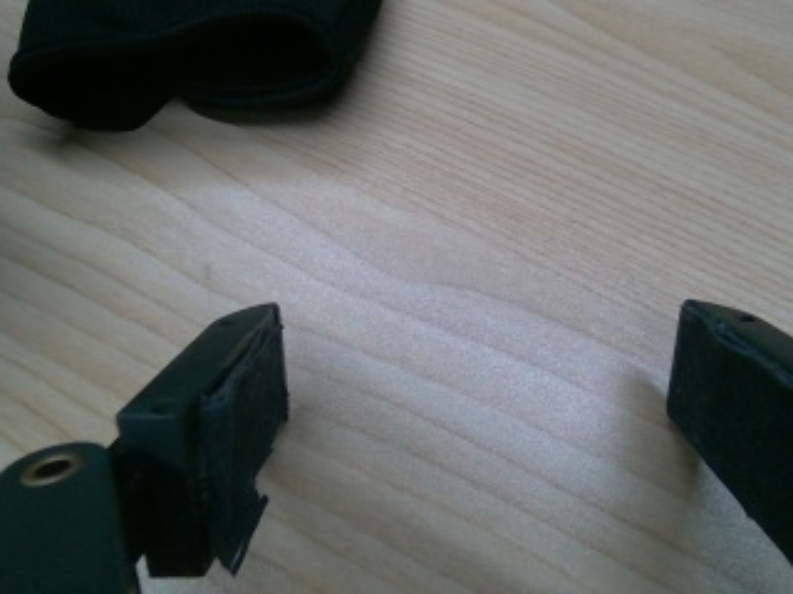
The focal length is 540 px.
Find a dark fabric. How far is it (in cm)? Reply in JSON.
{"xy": [112, 55], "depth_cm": 12.5}
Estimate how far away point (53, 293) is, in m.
0.118
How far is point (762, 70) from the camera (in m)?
0.157
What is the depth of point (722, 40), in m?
0.163
